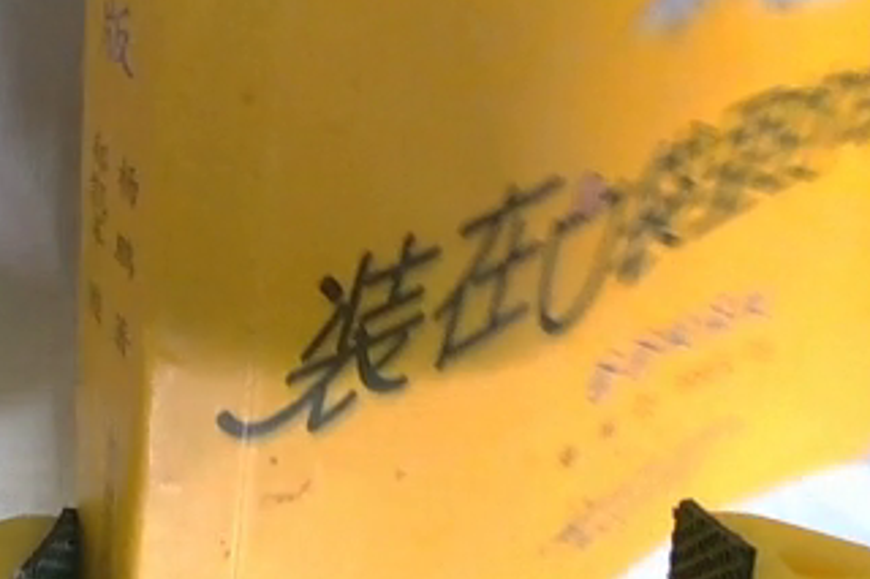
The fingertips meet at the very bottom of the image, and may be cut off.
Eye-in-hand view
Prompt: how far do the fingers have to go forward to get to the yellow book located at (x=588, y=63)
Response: 1.8 cm.

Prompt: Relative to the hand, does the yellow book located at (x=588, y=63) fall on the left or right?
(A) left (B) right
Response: B

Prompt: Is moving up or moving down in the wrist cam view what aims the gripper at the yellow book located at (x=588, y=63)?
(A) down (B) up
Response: B

